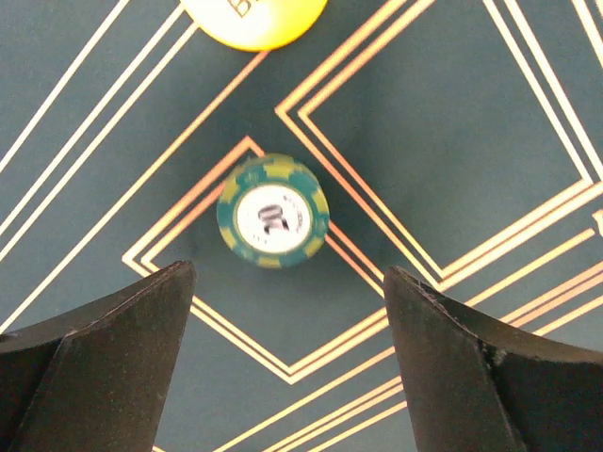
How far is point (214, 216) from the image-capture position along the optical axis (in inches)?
5.89

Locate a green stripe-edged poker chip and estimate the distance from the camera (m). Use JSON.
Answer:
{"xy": [274, 212], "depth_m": 0.129}

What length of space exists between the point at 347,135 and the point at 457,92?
40 millimetres

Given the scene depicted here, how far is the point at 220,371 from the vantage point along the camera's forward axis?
19.4 cm

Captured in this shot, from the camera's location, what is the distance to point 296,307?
17.3 cm

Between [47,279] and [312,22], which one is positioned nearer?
[312,22]

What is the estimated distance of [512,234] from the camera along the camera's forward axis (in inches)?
6.05

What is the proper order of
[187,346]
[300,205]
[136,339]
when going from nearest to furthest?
[136,339], [300,205], [187,346]

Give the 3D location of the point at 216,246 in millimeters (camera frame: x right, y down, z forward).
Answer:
(-35, 7, 156)

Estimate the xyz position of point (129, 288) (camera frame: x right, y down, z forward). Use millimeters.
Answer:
(-52, 18, 112)

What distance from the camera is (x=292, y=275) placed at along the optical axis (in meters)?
0.16

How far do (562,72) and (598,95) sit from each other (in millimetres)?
17

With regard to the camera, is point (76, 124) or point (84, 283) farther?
point (84, 283)

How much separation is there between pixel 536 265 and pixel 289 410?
0.15 metres

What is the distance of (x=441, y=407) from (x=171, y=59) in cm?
13.0

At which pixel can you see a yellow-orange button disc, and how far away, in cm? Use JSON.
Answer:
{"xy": [255, 17], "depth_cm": 11.2}

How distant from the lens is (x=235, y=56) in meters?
0.12

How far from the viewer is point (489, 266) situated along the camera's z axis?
0.530ft

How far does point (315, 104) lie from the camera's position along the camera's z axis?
0.422 feet
